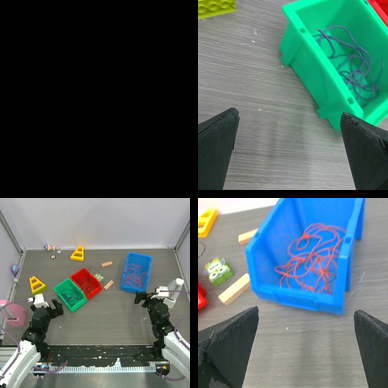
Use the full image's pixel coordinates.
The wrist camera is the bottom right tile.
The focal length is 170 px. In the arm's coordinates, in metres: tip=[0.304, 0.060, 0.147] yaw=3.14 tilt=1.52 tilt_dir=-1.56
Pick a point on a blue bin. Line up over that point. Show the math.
Blue bin: pixel (298, 299)
Where the gripper would land: (325, 357)
Gap right in the picture: about -0.030 m
Gap up in the picture: about 0.075 m
Picture right, in the arm's axes = (cos(yaw), sin(yaw)) = (cos(3.14), sin(3.14)) = (-1.000, 0.002)
Picture up, in the arm's axes = (-sin(yaw), cos(yaw)) = (-0.002, -1.000)
Move = gap right * picture right + gap up * picture up = -0.030 * (-1.000, 0.002) + 0.075 * (-0.002, -1.000) = (0.030, -0.075) m
New position = tip + move = (0.304, 0.060) + (0.030, -0.075) = (0.334, -0.015) m
Distance to move = sqrt(0.030^2 + (-0.075)^2) = 0.081 m
Already lined up (within 0.02 m)? 0.081 >= 0.02, so no
